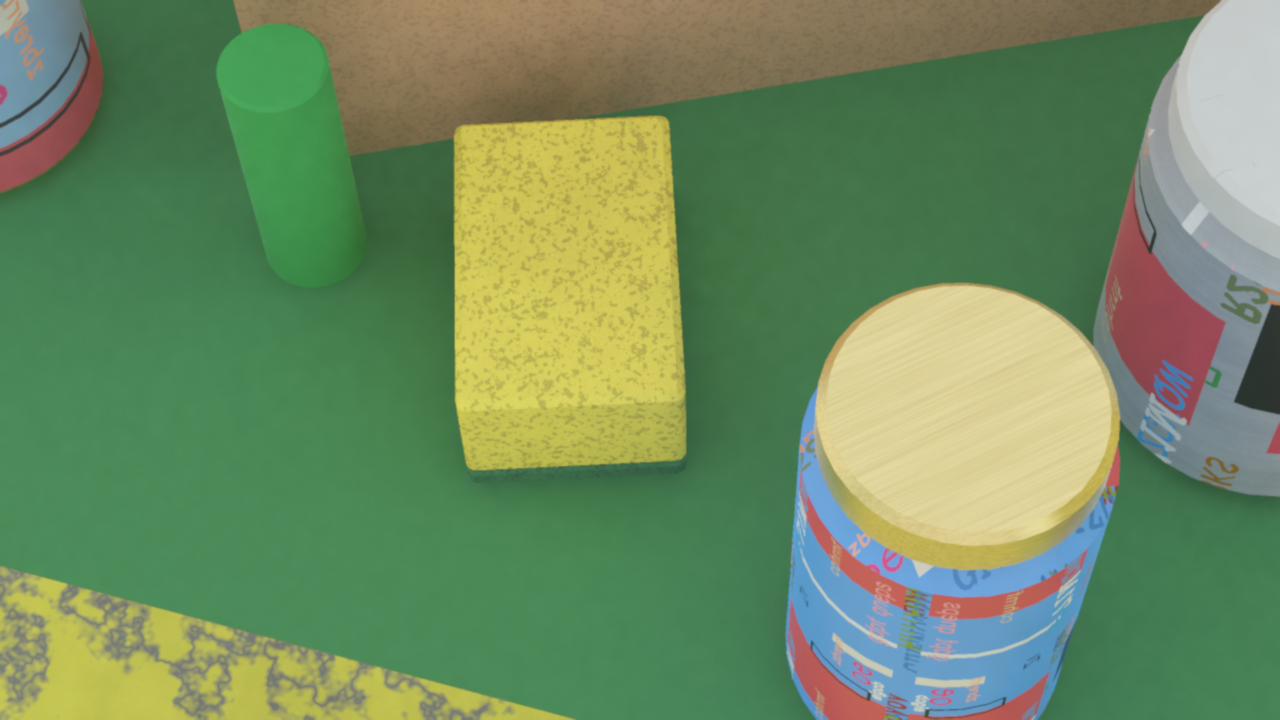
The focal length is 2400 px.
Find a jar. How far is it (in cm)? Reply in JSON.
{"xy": [948, 508], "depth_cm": 47.4}
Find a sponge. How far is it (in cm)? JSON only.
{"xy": [567, 300], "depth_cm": 59.7}
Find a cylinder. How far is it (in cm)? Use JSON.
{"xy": [293, 153], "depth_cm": 59.5}
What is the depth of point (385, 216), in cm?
66.0
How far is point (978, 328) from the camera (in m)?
0.495
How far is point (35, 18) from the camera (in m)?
0.624
